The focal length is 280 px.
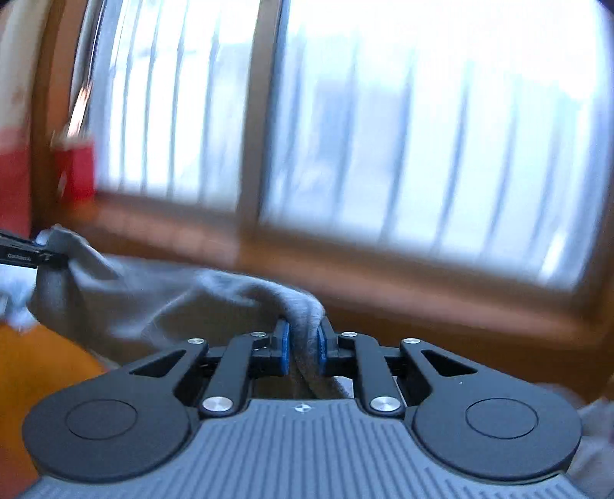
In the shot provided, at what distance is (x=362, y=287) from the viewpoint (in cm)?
42.8

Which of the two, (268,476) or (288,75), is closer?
(268,476)

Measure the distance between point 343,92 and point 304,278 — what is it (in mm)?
338

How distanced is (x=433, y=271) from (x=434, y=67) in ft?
1.204

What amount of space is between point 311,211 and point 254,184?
0.122m

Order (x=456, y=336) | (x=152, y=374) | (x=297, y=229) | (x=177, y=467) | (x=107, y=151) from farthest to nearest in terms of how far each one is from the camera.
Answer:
(x=107, y=151)
(x=297, y=229)
(x=456, y=336)
(x=152, y=374)
(x=177, y=467)

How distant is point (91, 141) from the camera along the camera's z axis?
0.602 metres

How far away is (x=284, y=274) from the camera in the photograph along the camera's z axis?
1.449 ft

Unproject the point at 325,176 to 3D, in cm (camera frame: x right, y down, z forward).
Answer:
(4.3, -14.8, 52.1)

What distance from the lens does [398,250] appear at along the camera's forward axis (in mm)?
476

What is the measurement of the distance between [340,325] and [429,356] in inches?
13.61

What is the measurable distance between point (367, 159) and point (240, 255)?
0.285m

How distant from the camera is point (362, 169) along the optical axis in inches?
19.70

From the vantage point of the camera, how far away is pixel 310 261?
48.0 centimetres

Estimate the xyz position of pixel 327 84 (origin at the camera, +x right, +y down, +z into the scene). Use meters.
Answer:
(0.046, -0.312, 0.450)

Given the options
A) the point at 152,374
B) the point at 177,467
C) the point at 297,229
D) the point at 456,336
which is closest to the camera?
the point at 177,467

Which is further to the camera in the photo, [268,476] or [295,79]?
[295,79]

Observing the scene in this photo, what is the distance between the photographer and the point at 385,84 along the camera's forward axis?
1.382 feet

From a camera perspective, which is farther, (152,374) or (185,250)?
(185,250)

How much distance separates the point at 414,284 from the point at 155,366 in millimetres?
437

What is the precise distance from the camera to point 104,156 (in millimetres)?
708

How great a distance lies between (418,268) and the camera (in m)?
0.466

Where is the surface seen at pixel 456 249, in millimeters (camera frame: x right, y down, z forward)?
(296, -11, 491)
